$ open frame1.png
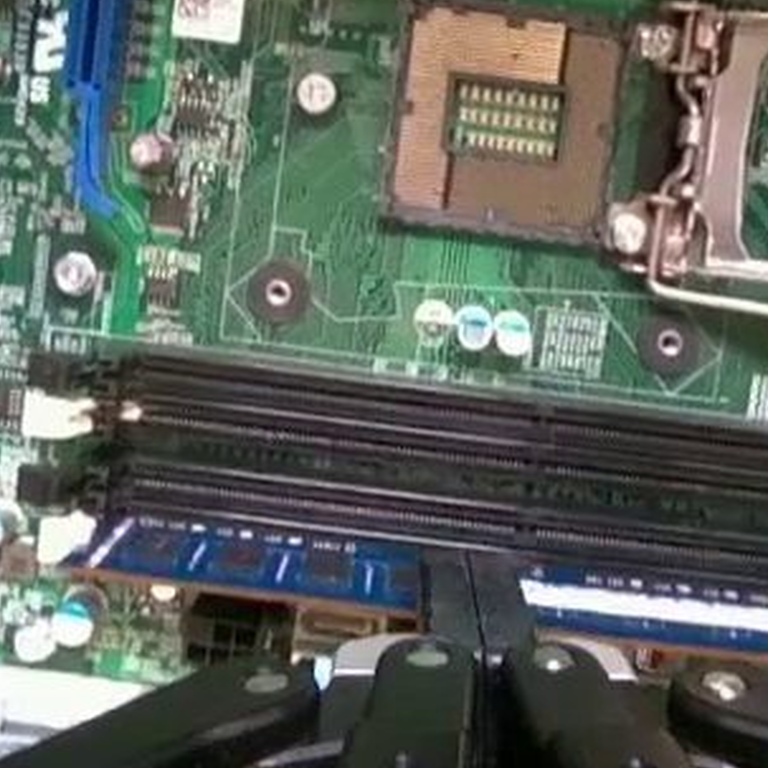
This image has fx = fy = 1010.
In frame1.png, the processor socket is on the right.
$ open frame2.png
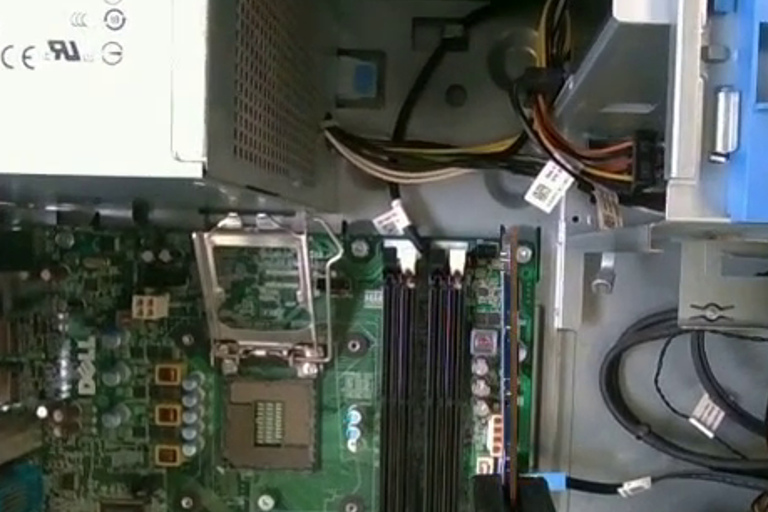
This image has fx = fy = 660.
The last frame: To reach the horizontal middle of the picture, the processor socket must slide right.
